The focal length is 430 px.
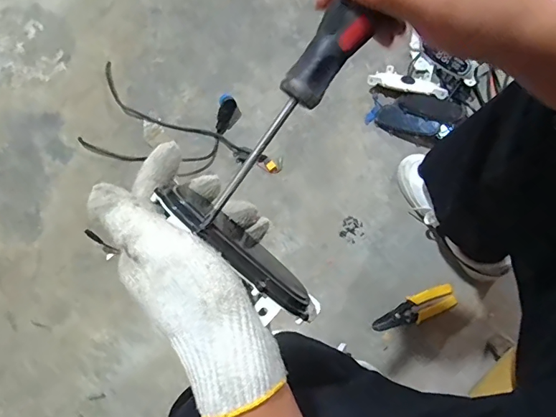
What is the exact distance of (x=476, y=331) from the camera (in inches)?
31.02

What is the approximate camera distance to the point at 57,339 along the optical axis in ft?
2.843

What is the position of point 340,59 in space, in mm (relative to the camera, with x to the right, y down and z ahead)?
(38, -90, 261)

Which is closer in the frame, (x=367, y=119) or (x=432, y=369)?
(x=432, y=369)

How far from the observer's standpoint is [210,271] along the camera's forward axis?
259 millimetres

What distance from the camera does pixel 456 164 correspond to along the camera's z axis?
0.596 metres

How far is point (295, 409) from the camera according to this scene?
0.301 meters

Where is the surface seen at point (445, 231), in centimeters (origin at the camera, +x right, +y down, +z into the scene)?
(28.8, 3.9, 72.2)

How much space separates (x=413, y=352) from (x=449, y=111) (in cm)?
46.2

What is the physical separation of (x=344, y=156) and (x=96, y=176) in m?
0.501

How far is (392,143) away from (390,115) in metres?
0.061

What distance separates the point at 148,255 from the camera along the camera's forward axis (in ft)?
0.848

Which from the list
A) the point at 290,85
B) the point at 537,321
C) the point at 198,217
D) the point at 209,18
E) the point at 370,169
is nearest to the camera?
the point at 290,85

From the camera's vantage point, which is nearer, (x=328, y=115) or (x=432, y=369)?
(x=432, y=369)

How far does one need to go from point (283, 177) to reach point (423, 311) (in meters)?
0.371

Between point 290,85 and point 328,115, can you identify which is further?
point 328,115

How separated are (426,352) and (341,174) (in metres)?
0.374

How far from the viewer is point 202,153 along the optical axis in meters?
0.888

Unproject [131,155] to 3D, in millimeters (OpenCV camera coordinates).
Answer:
(-293, -107, 895)

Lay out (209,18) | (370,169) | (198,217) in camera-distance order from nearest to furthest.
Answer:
1. (198,217)
2. (370,169)
3. (209,18)

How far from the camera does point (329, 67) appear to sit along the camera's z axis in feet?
0.856

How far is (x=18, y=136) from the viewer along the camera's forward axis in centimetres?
94.0

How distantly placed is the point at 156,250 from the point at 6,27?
98.1 centimetres
